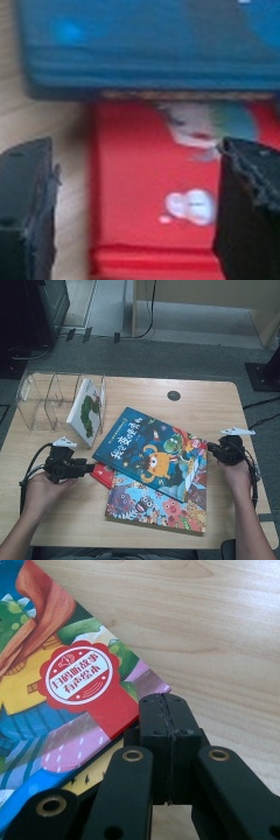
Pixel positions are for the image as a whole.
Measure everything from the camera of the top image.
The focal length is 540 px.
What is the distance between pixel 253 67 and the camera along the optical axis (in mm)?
149

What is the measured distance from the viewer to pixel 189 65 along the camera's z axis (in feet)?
0.463

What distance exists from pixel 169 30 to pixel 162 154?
0.106 ft

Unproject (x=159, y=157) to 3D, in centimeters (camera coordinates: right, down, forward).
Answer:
(0.5, 0.5, 14.5)

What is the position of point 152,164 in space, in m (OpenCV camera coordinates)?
(0.003, 0.007, 0.144)

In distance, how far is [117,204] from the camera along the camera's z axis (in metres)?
0.136

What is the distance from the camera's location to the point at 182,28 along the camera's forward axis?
0.477ft

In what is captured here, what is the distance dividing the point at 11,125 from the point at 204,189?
5.5 cm

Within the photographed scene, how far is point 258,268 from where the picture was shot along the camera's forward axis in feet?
0.288

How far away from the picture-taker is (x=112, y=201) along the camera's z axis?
135 mm

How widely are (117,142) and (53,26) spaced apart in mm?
34

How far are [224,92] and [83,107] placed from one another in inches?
1.57

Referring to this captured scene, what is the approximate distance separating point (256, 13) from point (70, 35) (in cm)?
5.6

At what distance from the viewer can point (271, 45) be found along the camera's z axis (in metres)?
0.155

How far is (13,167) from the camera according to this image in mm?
91

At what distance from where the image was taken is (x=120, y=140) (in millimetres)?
143

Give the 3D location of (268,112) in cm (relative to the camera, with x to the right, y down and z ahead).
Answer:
(3.8, -0.8, 16.5)

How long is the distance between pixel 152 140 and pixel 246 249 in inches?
2.34
